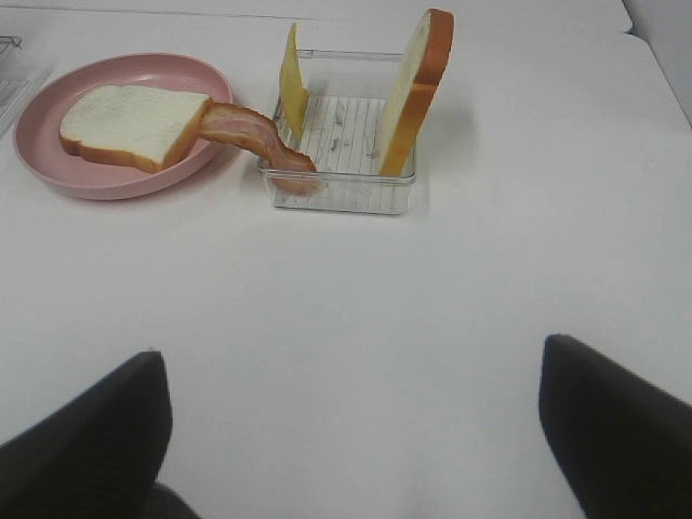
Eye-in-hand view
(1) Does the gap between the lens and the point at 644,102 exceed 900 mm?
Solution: no
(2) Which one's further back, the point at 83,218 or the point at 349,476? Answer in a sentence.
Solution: Seen from the camera, of the point at 83,218 and the point at 349,476 the further one is the point at 83,218.
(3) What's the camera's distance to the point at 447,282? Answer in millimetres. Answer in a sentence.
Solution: The camera is separated from the point at 447,282 by 418 mm.
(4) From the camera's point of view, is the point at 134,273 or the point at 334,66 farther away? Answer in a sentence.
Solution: In terms of distance to the camera, between the point at 334,66 and the point at 134,273 the larger belongs to the point at 334,66.
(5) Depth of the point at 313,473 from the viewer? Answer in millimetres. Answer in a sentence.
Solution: The camera sees the point at 313,473 at a depth of 329 mm.
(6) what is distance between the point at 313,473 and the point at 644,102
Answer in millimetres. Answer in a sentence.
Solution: The real-world distance between the point at 313,473 and the point at 644,102 is approximately 487 mm.
